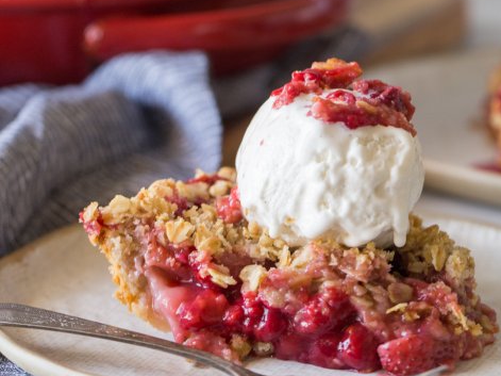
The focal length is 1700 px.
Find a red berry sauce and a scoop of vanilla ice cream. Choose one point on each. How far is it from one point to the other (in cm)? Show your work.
Red berry sauce: pixel (348, 97), depth ≈ 50.3 cm
Scoop of vanilla ice cream: pixel (328, 178), depth ≈ 49.7 cm
Offset across the image ≈ 2.5 cm
Depth offset = 50.3 − 49.7 = 0.6 cm
Straight-line distance = √(offset across the image² + depth offset²) = √(2.5² + 0.6²) = 2.6 cm
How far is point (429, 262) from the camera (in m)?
0.51
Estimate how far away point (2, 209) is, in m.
0.57
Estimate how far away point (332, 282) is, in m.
0.49
